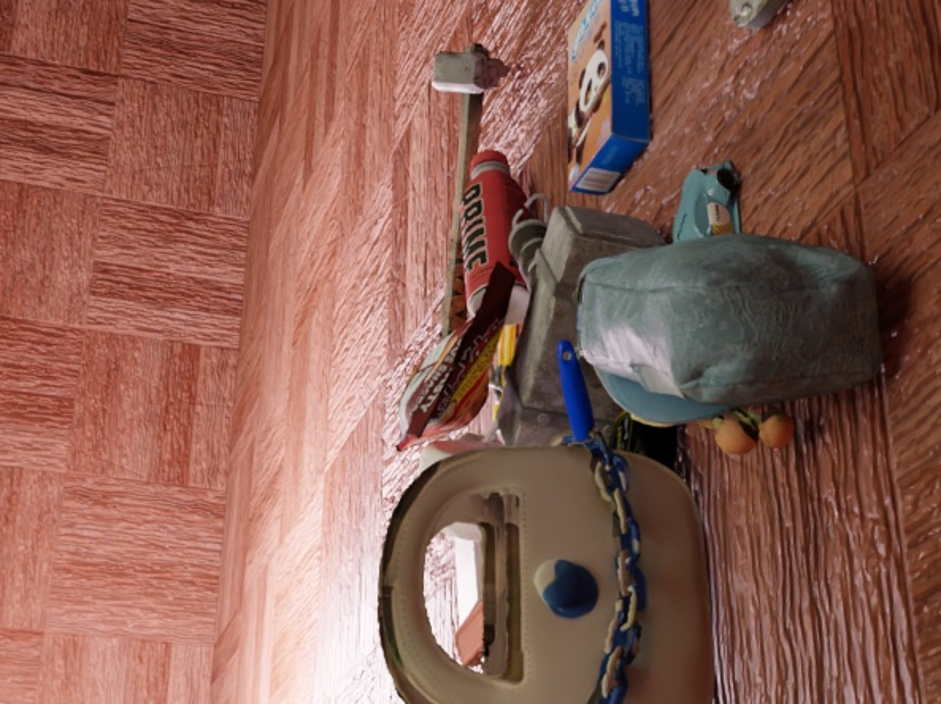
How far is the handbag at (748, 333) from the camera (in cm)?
78.1
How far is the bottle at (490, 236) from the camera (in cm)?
130.0
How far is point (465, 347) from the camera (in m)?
1.06
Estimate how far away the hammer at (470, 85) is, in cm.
141.1
